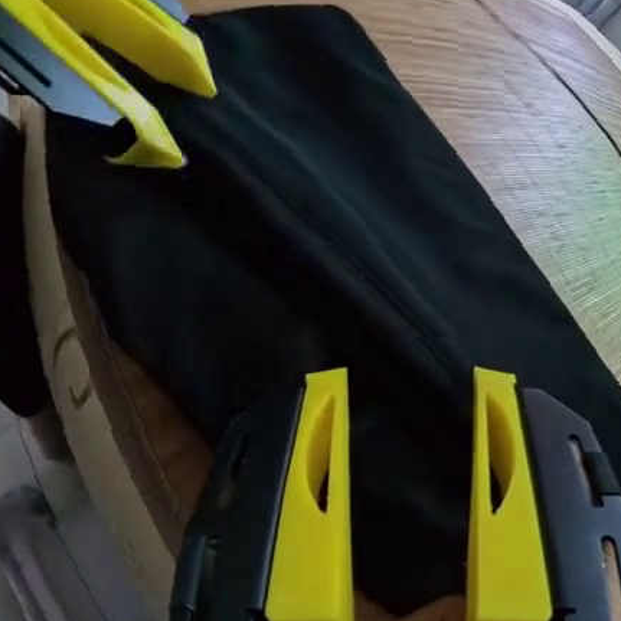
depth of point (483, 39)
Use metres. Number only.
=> 0.574
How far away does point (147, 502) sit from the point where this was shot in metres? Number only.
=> 0.179
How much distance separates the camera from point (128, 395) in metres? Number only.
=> 0.203
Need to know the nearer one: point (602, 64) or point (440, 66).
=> point (440, 66)
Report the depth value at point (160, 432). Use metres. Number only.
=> 0.197
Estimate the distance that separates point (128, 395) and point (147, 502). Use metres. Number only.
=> 0.055
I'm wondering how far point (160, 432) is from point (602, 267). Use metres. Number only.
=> 0.452
